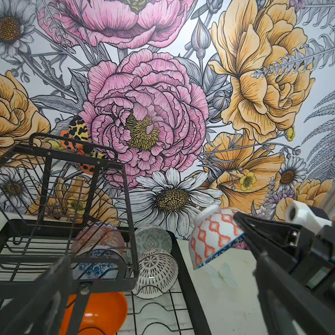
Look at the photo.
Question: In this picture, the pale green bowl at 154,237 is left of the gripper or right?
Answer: left

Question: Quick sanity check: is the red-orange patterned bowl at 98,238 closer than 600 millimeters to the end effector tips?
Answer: yep

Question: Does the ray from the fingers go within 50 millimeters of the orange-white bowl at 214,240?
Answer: nope

